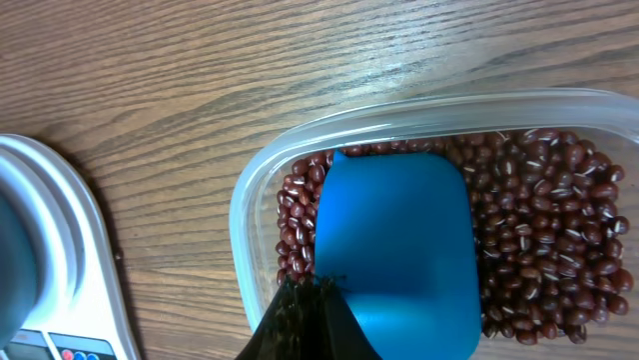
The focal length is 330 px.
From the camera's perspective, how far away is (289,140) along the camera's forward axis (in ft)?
0.378

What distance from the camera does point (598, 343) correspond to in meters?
0.170

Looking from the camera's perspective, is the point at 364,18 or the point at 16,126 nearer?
the point at 364,18

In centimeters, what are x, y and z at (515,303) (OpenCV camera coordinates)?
(8.4, 5.3, 13.6)

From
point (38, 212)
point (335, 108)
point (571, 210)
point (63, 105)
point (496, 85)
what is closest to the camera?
point (571, 210)

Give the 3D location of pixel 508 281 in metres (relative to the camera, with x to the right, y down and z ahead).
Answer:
(0.081, 0.043, 0.135)

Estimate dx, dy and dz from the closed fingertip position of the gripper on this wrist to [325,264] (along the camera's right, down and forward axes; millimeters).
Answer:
(3, -8, 6)

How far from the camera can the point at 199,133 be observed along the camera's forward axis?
0.210 m

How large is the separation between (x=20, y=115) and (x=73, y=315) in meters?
0.162

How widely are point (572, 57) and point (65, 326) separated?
1.247 ft

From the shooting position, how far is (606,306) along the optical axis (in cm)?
12.3

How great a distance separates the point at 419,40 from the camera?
0.531 ft

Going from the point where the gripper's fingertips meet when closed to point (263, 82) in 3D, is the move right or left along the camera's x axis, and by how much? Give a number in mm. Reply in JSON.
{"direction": "left", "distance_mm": 31}

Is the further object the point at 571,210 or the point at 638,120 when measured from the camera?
the point at 571,210

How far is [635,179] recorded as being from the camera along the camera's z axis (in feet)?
0.489

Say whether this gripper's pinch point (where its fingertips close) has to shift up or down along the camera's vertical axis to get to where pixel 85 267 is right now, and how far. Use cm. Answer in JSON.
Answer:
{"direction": "down", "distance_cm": 3.0}

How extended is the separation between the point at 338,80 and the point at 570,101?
10.9 cm

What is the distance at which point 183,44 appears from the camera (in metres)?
0.199

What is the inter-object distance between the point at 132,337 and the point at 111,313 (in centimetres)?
3.5

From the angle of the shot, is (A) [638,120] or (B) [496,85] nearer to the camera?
(A) [638,120]

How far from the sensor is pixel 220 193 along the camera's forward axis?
215 mm

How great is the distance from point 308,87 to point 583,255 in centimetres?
14.8

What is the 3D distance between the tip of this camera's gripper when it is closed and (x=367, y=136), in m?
0.055

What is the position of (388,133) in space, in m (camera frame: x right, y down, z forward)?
(0.024, -0.015, 0.109)

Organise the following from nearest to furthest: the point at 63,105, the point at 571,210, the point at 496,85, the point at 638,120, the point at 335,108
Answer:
the point at 638,120
the point at 571,210
the point at 496,85
the point at 335,108
the point at 63,105

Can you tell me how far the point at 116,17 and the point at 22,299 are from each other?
0.628 ft

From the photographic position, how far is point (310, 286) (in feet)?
0.280
